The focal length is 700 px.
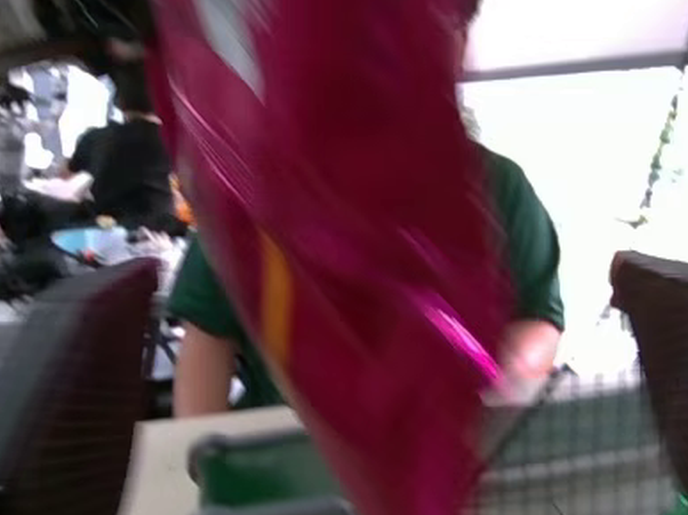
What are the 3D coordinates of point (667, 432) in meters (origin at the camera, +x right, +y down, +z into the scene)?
(0.041, 0.022, 0.090)

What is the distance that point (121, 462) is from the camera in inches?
3.28

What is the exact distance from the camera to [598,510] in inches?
18.39

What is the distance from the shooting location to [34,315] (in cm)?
7.6

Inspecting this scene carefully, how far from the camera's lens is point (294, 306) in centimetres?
9.7

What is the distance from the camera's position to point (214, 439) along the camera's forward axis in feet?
1.52

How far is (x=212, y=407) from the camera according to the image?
0.92m

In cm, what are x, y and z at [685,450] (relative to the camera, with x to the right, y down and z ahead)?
(4.1, 2.3, 8.5)

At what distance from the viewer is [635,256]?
10.1 cm

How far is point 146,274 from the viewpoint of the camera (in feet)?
0.33

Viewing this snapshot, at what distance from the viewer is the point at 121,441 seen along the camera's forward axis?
0.08 m
